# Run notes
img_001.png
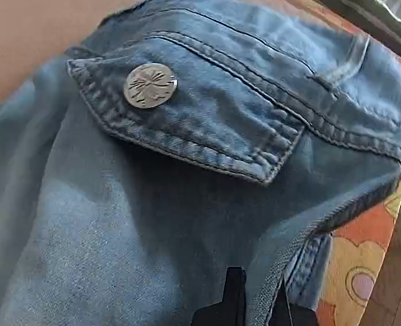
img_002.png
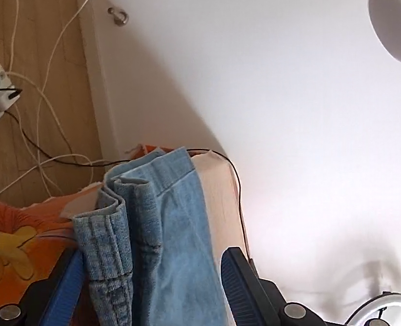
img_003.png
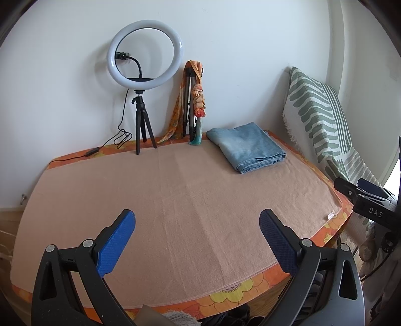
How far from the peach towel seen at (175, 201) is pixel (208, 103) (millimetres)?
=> 456 mm
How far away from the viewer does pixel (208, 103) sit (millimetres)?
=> 645 mm
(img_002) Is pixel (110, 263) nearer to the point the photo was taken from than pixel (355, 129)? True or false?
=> true
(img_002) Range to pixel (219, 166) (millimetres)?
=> 559 mm
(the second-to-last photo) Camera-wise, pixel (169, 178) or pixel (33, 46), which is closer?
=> pixel (169, 178)
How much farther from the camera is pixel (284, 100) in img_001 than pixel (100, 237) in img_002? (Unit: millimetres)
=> 30 mm
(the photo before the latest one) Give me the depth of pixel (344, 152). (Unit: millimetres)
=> 694 mm
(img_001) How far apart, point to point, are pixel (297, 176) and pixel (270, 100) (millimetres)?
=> 34 mm
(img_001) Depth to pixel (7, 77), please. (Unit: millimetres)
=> 237 mm
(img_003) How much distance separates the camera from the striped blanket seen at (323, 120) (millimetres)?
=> 573 mm
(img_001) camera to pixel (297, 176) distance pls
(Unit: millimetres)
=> 137 mm
